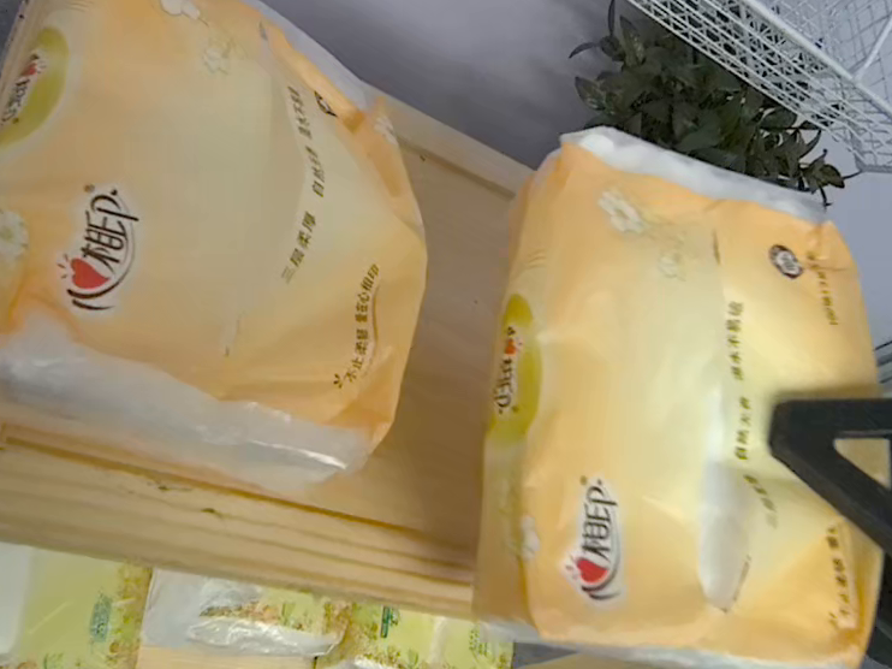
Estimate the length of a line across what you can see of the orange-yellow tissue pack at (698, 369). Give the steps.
Real size ≈ 13.5 cm
Opposite edges: (664, 664), (722, 172)
Size in the image = sqrt((722 - 664)^2 + (664 - 172)^2) = 495 px
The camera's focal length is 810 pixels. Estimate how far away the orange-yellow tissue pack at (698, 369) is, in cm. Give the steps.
Distance = focal length * real size / size in the image = 810 * 13.5 / 495 = 22.1 cm
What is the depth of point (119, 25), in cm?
20.4
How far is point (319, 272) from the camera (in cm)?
20.4
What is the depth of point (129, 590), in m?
0.335
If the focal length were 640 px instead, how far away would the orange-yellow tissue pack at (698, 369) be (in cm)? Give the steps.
Distance = focal length * real size / size in the image = 640 * 13.5 / 495 = 17.5 cm
